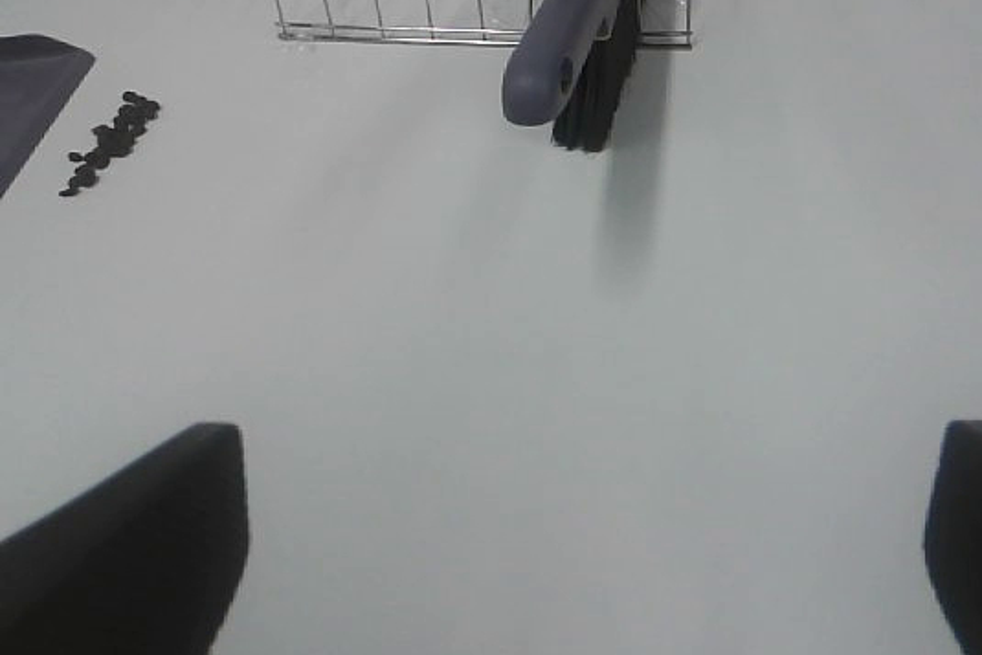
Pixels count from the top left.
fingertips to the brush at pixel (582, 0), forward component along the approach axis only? Around 37.7cm to go.
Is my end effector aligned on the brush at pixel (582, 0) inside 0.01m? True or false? False.
